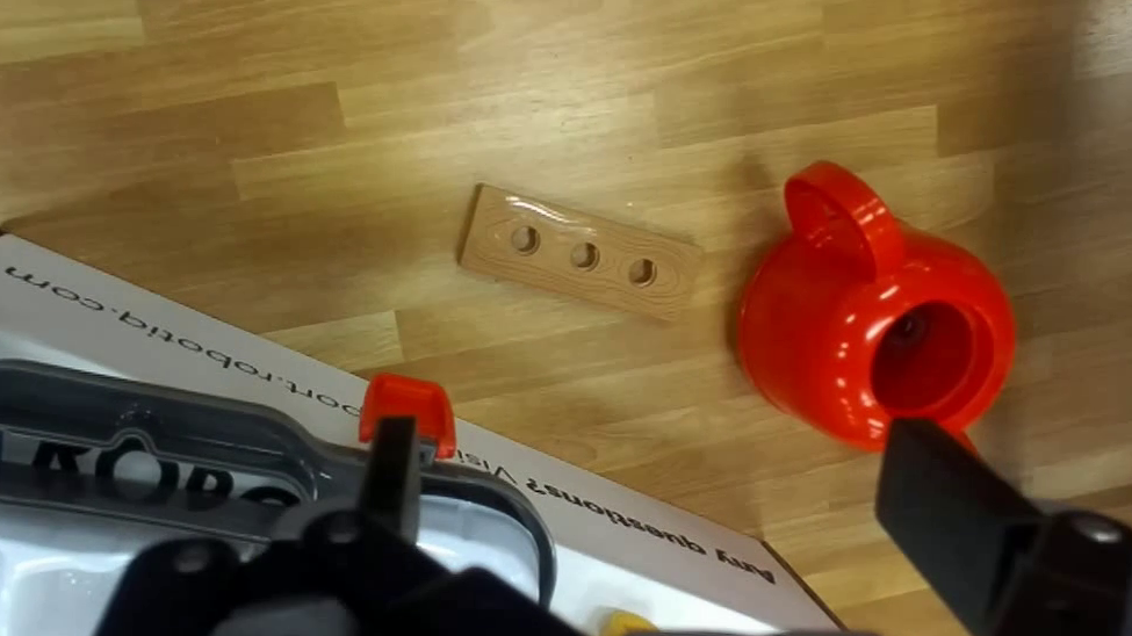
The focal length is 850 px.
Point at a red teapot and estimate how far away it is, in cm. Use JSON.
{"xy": [842, 327], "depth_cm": 36.6}
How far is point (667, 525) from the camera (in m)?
0.424
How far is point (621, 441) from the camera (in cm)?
44.8
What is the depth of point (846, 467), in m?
0.474
